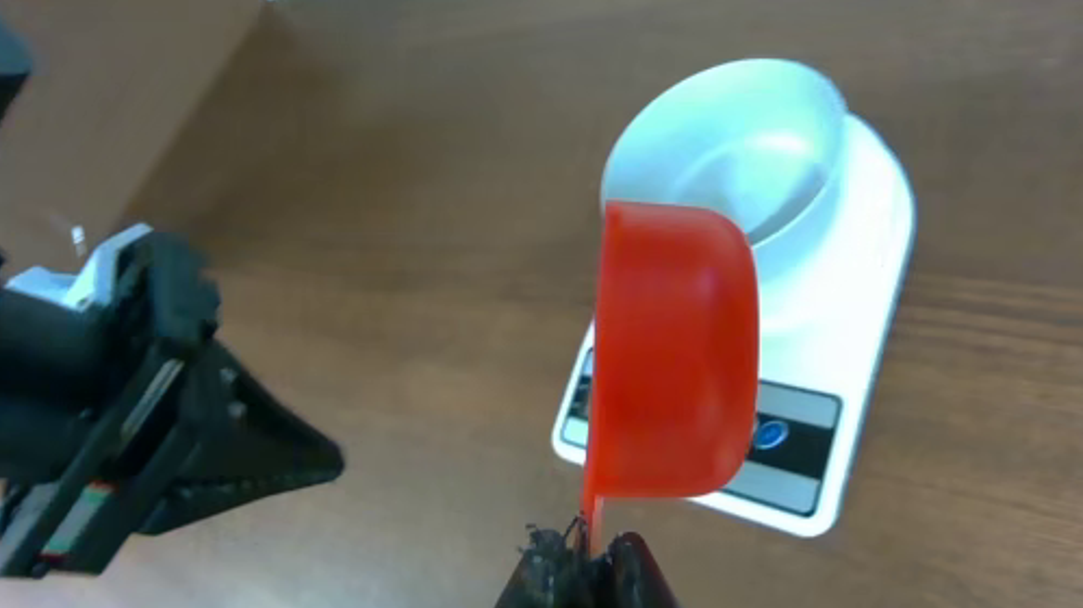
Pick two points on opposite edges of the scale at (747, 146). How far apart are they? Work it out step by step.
Real span ≈ 21.0 cm
Edge pixels: (718, 69), (844, 482)
Span in pixels = √((844 - 718)² + (482 - 69)²) = 432 px
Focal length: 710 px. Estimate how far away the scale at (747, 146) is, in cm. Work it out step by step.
Depth = focal length · real span / span in pixels = 710 · 21.0 / 432 = 34.5 cm
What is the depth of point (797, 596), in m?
0.30
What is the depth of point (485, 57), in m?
0.64
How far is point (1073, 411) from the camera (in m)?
0.29
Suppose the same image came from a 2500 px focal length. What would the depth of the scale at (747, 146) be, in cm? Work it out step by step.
Depth = focal length · real span / span in pixels = 2500 · 21.0 / 432 = 121.5 cm
